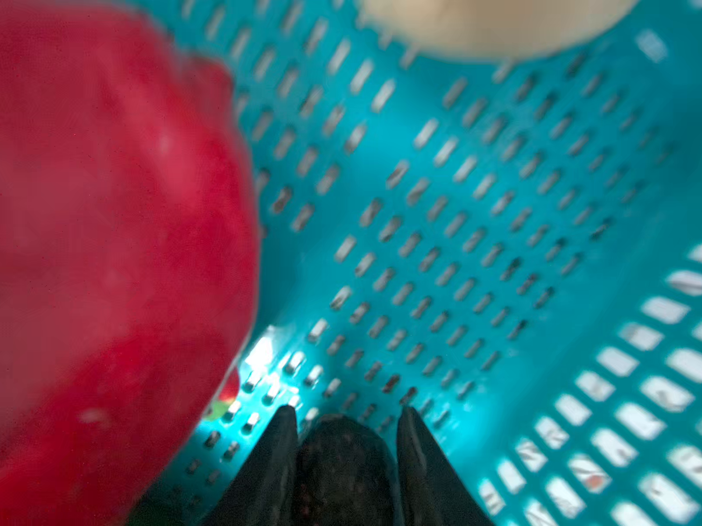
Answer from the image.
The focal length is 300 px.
Who's farther from the camera here, point 492,463 or point 578,175?
Answer: point 492,463
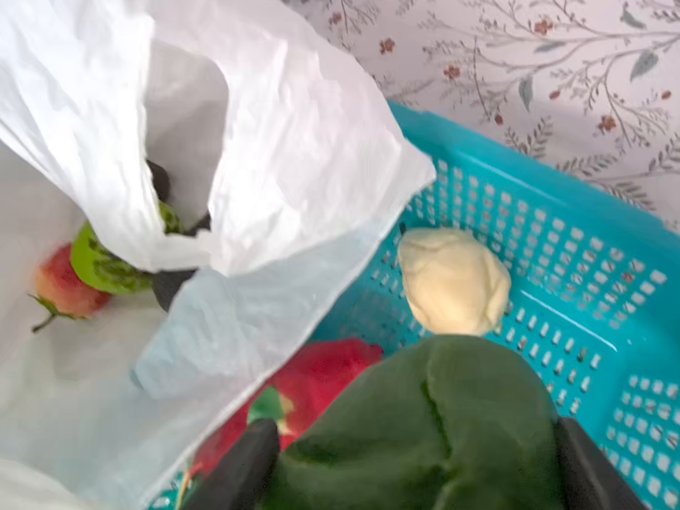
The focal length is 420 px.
Who's farther from the camera here, point 309,251 or point 405,445?
Answer: point 309,251
